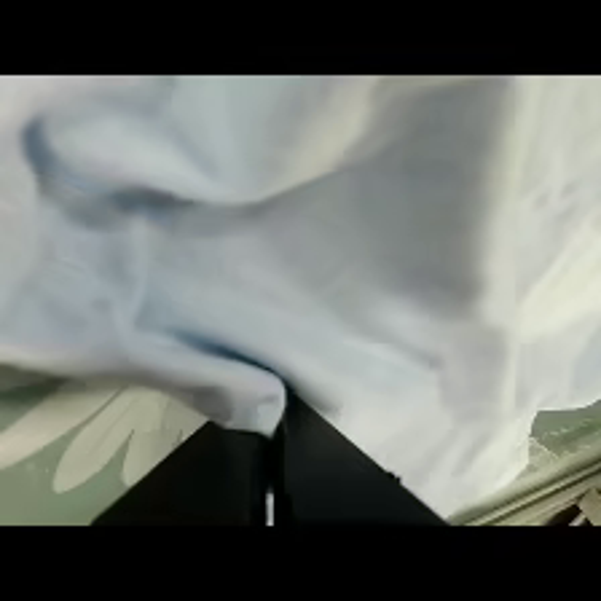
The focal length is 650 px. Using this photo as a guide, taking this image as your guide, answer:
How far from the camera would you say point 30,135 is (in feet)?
0.34

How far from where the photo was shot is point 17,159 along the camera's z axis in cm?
10.5

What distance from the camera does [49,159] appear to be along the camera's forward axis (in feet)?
0.35

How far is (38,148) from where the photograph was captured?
105 mm
